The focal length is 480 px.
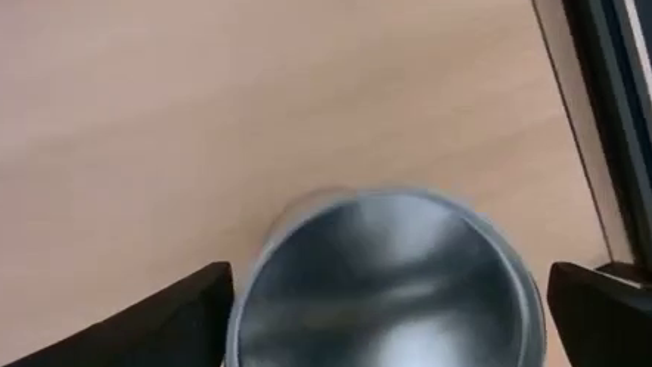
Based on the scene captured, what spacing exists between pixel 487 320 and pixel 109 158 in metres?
0.151

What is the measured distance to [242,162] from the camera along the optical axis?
0.632 feet

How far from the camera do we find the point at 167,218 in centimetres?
19.0

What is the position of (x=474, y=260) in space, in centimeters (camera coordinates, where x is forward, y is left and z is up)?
(10.3, -3.3, -1.7)

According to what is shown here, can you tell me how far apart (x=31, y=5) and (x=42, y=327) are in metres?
0.122

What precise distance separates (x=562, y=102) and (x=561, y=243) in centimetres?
6.2

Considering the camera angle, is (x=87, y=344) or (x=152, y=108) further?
(x=152, y=108)

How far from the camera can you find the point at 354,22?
0.196 metres

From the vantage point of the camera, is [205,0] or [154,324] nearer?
[154,324]

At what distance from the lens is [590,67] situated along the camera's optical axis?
0.793 ft

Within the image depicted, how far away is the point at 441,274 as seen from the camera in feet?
0.339

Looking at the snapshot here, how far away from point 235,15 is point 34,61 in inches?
3.02

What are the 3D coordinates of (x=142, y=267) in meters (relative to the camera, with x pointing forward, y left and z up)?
(0.189, 0.071, -0.033)

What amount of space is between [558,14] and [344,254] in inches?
8.28

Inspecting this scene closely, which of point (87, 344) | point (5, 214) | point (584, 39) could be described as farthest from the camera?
point (584, 39)

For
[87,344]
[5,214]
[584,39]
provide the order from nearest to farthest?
[87,344]
[5,214]
[584,39]

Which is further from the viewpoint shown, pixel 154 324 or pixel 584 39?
pixel 584 39

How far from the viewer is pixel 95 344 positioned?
6.8 centimetres

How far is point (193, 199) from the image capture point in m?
0.191

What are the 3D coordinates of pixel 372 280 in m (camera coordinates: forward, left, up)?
(0.103, -0.010, -0.021)

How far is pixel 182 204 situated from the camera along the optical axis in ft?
0.626

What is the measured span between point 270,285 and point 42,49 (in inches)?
5.77

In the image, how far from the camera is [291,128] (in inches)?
7.65
